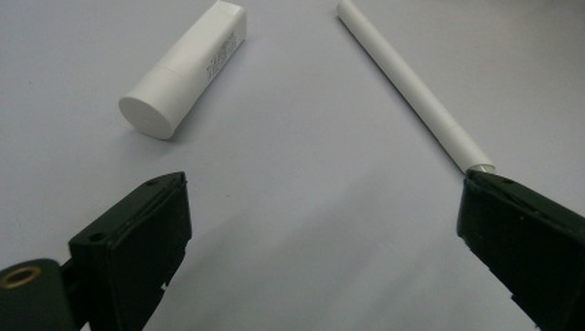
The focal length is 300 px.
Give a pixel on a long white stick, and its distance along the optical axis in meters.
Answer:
(415, 86), 0.164 meters

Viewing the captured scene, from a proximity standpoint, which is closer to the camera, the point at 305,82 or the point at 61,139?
the point at 61,139

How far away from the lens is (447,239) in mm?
130

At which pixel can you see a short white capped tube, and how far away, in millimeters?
(184,71), 137 millimeters

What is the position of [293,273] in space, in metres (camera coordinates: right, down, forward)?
(0.000, 0.042, 0.115)

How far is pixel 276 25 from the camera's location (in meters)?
0.198

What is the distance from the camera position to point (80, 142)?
5.36 inches

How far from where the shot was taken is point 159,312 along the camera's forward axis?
103 millimetres

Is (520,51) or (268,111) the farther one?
(520,51)

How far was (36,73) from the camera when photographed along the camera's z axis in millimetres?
155

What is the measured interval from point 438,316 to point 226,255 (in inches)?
3.29

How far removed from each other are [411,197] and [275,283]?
7.3cm

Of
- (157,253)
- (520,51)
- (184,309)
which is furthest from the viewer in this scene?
(520,51)

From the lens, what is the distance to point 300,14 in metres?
0.208

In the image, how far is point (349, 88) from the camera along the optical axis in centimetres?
17.3

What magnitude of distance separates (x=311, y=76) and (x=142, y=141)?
0.097 m

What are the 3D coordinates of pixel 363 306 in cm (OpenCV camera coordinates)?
(2.6, 5.3, 11.1)

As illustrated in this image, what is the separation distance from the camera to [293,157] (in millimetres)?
144

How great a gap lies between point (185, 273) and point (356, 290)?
0.065m
